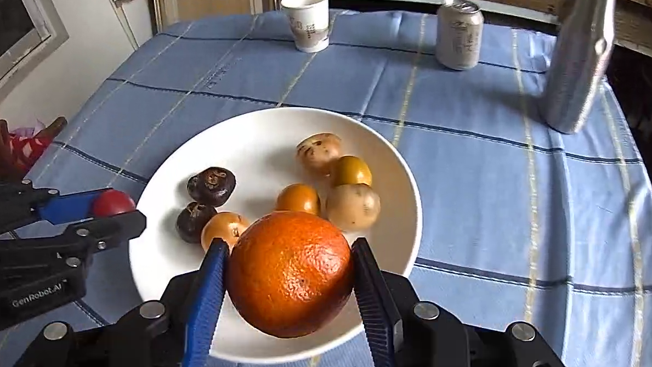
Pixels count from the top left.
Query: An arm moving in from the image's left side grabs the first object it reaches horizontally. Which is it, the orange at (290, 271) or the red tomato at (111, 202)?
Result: the red tomato
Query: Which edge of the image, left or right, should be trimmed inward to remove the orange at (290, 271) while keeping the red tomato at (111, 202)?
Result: right
